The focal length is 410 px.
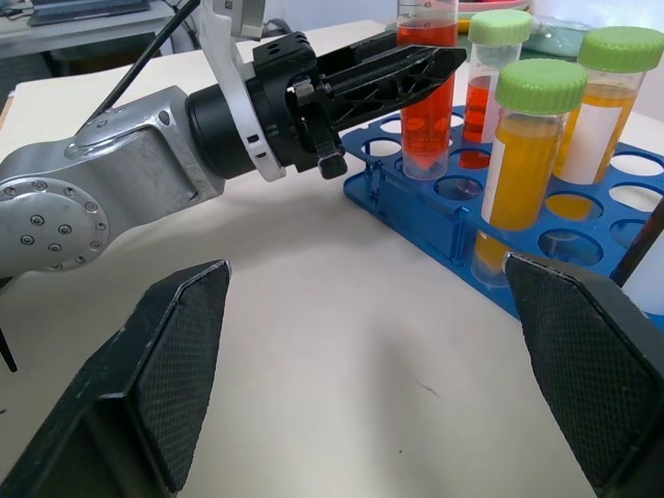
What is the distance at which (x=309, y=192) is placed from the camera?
12.64 inches

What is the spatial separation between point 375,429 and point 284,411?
0.04m

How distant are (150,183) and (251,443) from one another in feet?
0.42

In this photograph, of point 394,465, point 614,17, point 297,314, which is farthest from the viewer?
point 614,17

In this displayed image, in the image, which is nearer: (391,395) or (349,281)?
(391,395)

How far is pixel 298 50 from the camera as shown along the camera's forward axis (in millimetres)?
189

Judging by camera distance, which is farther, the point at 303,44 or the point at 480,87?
the point at 480,87

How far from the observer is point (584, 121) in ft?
0.71

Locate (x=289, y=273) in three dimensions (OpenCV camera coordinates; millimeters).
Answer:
(-22, 16, 252)

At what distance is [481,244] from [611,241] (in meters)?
0.06

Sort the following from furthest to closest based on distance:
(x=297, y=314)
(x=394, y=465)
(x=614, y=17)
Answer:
1. (x=614, y=17)
2. (x=297, y=314)
3. (x=394, y=465)

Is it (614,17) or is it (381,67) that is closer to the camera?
(381,67)

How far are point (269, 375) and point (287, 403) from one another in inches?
0.71

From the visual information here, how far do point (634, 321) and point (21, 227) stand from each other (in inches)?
8.65

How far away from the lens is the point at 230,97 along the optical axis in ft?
0.61

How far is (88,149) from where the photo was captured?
18.6 centimetres

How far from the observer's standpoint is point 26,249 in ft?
0.62

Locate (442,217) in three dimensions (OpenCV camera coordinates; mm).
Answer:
(66, -17, 235)

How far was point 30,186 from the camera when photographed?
0.18 m

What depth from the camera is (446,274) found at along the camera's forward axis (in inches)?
9.62

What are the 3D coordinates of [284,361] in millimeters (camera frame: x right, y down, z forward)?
(-21, 56, 203)

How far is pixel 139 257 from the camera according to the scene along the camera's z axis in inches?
10.59

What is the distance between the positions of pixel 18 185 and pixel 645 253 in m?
0.26
